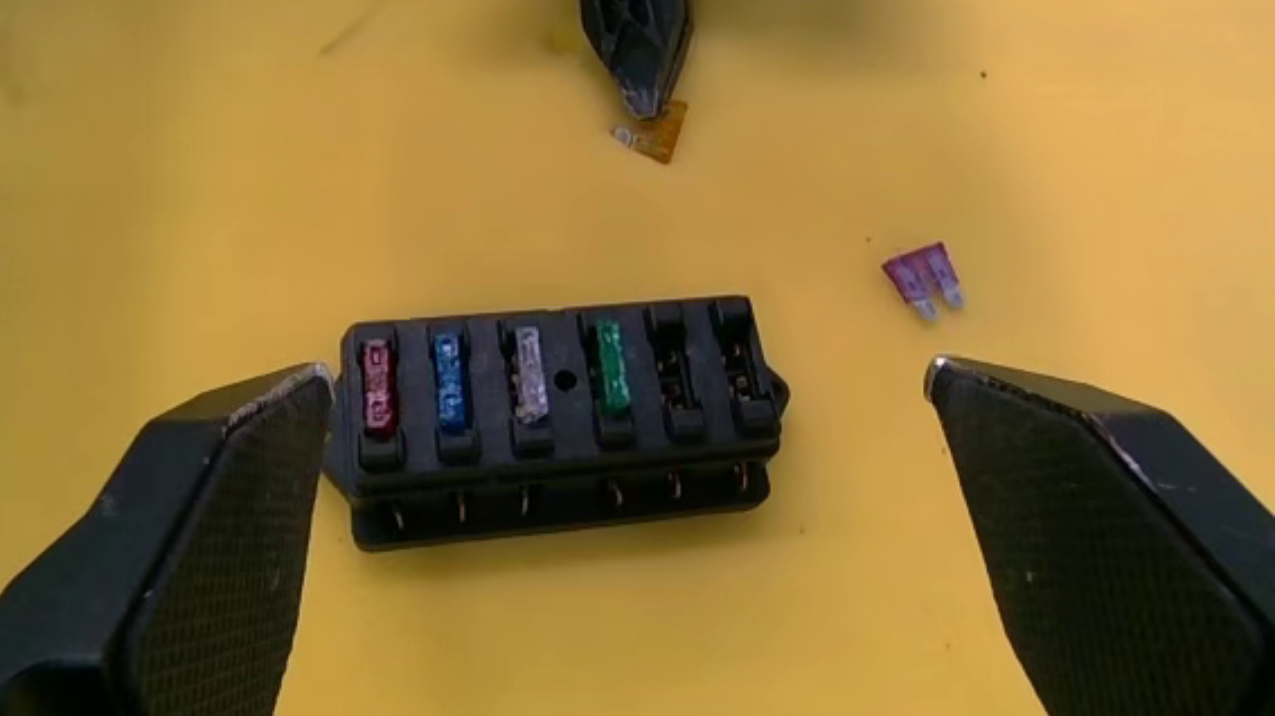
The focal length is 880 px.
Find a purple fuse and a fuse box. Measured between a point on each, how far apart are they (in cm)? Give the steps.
Purple fuse: pixel (926, 278), depth: about 23.5 cm
Fuse box: pixel (555, 417), depth: about 18.0 cm
Gap in the image plane: about 10.5 cm
Depth gap = 23.5 - 18.0 = 5.5 cm
Distance = sqrt(gap in the image plane^2 + depth gap^2) = sqrt(10.5^2 + 5.5^2) = 11.9 cm
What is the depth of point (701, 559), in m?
0.198
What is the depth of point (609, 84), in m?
0.253
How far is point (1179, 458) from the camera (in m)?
0.070
